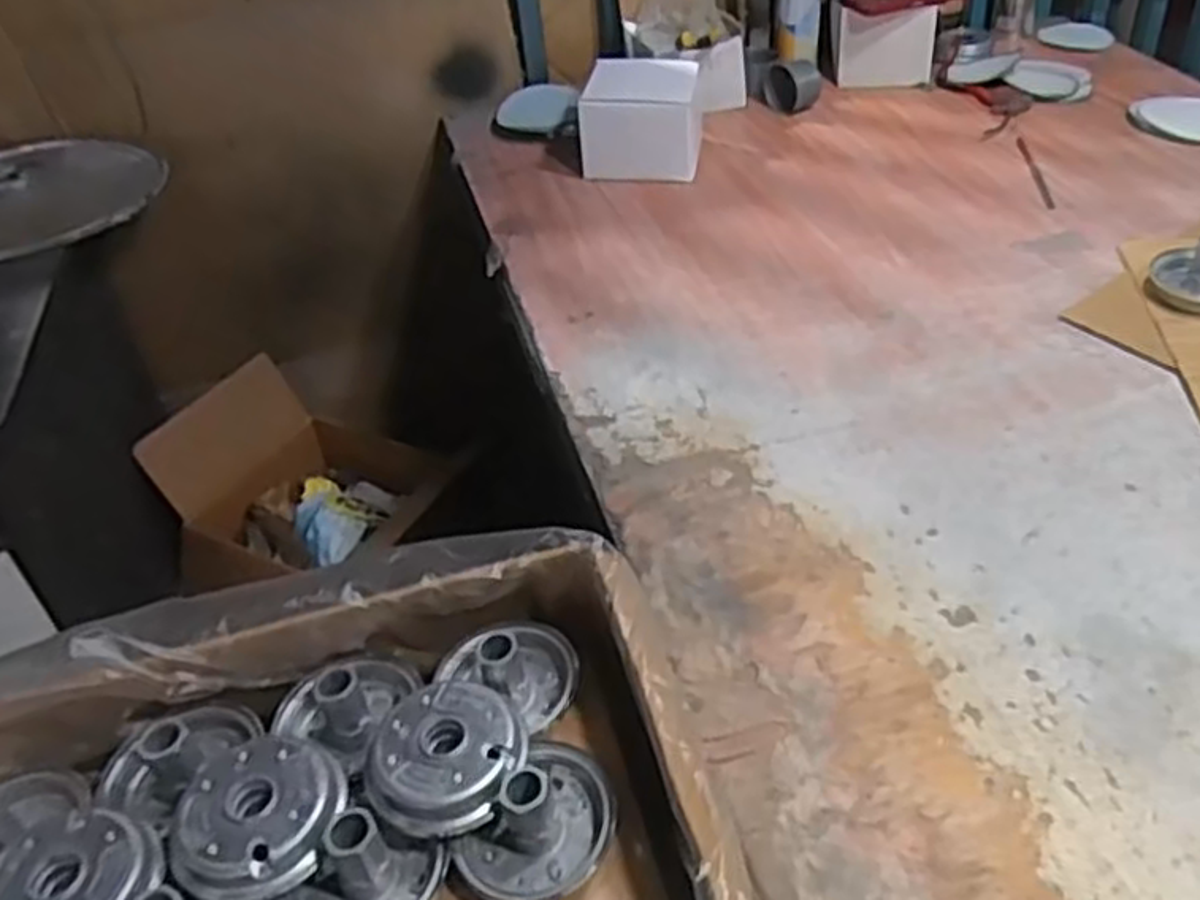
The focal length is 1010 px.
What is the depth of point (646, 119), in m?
1.157
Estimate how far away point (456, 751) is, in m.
0.568
